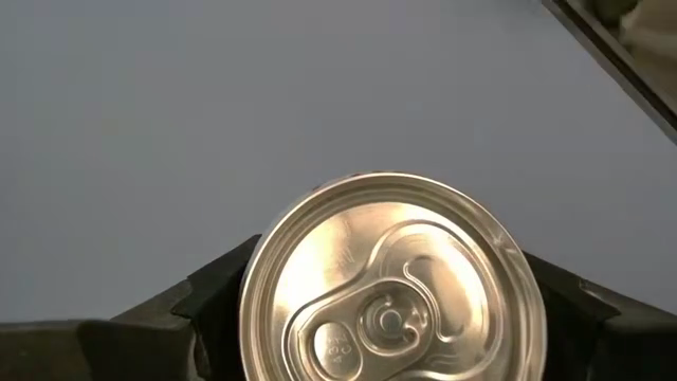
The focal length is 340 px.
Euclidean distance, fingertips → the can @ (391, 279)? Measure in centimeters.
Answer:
Something like 3.2 centimetres.
